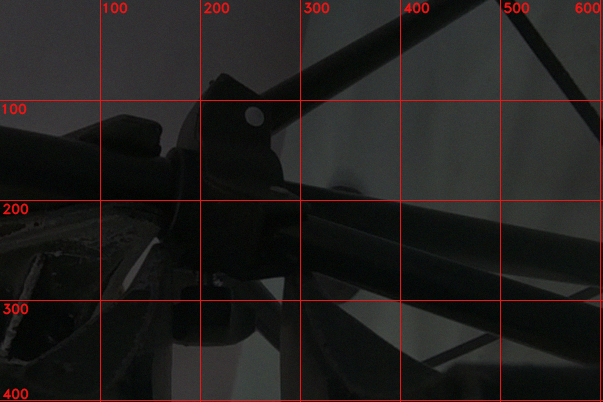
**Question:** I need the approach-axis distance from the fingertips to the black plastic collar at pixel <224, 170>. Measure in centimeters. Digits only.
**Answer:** 1.8

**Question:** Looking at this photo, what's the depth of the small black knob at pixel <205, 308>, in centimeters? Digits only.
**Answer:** 14.0

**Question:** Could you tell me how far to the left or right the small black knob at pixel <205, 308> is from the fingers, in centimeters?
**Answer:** 0.7 to the left

